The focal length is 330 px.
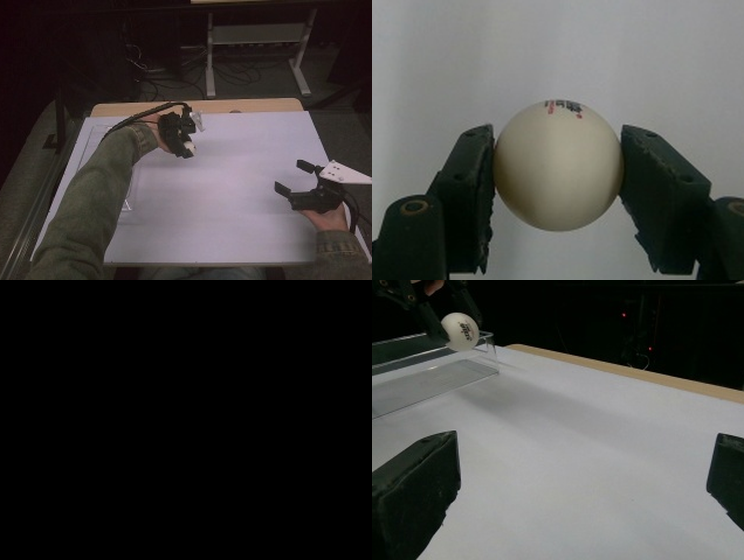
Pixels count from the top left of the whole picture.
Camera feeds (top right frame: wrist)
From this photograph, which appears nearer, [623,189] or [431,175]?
[623,189]

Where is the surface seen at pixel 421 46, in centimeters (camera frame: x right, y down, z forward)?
(-10.3, -7.1, 23.8)

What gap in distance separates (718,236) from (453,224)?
52 millimetres

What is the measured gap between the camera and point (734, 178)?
22.5 centimetres

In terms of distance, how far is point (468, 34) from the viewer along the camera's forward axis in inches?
9.28

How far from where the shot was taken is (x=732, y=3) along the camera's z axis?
8.77 inches

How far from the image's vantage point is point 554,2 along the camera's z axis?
231 millimetres

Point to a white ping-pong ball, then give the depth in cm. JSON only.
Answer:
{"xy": [558, 168], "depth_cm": 7.6}

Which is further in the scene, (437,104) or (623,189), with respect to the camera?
(437,104)

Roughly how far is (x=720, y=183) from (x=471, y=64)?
18.9cm

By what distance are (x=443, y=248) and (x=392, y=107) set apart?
0.22m

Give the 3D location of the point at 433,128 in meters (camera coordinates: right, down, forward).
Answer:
(-0.093, -0.009, 0.239)

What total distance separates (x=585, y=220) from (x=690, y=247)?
0.02 m

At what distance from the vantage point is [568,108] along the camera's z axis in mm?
84

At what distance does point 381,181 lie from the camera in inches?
9.56

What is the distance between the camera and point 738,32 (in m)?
0.22

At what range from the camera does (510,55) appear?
0.767 feet
